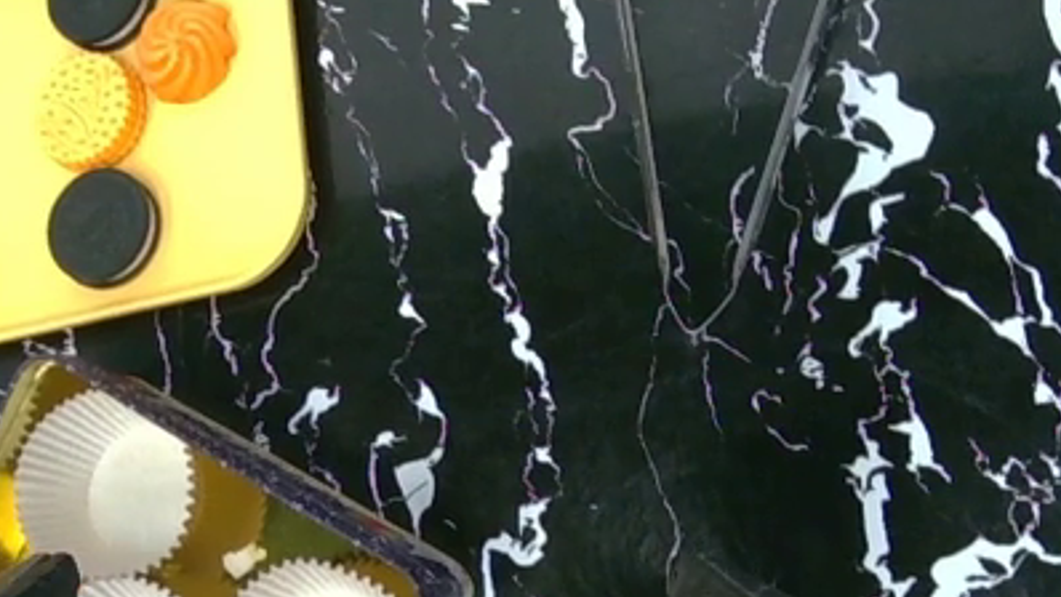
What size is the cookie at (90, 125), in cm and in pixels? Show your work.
Real size: about 4.7 cm
Opposite edges: (90, 54), (90, 169)
Size in pixels = 169 - 54 = 115 px
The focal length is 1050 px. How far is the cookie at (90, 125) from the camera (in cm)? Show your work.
Depth = focal length * real size / size in pixels = 1050 * 4.7 / 115 = 42.9 cm
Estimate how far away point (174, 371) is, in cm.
40.4
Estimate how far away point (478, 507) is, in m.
0.357
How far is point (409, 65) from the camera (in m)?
0.383
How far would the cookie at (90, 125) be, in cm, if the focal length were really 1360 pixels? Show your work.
Depth = focal length * real size / size in pixels = 1360 * 4.7 / 115 = 55.6 cm
